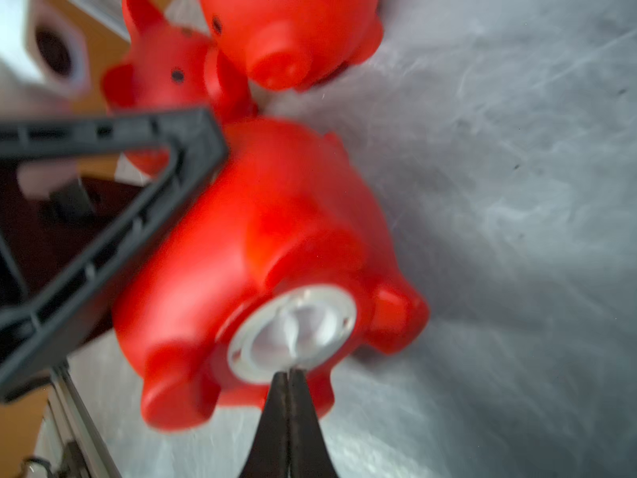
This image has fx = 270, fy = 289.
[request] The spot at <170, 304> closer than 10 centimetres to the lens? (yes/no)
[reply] yes
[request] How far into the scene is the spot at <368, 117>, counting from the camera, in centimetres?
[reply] approximately 16.4 centimetres
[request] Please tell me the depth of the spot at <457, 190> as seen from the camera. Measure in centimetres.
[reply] approximately 12.8 centimetres
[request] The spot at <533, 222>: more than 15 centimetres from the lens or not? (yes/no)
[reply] no
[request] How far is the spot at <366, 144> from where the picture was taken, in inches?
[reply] approximately 6.4 inches
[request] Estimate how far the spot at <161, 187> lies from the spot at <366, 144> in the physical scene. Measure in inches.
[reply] approximately 4.9 inches
